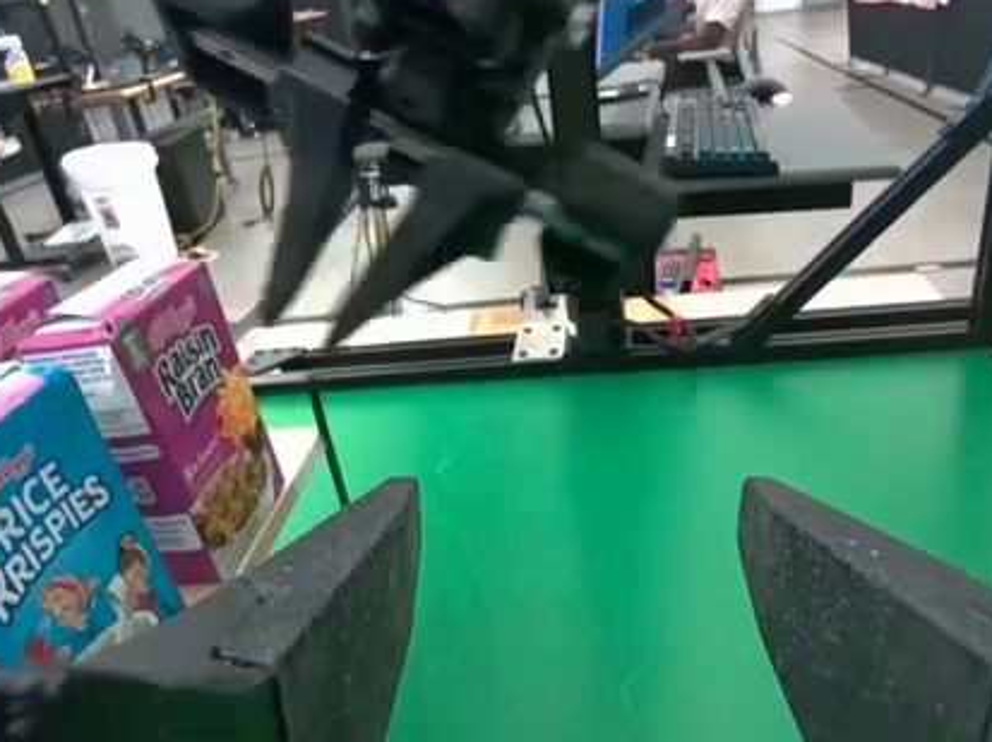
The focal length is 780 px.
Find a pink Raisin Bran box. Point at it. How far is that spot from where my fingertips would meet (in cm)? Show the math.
Where the fingertips would meet: pixel (583, 510), depth ≈ 11.0 cm
Pink Raisin Bran box: pixel (138, 334), depth ≈ 28.5 cm
Ahead = object depth - fingertip depth = 28.5 - 11.0 = 17.5 cm
Right of the fingertips ≈ -14.7 cm
Down from the fingertips ≈ -3.4 cm
Distance = √(ahead² + right² + down²) = √(17.5² + (-14.7)² + (-3.4)²) = 23.1 cm
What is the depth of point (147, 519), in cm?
30.9
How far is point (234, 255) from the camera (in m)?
3.89
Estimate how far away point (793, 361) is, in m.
0.72
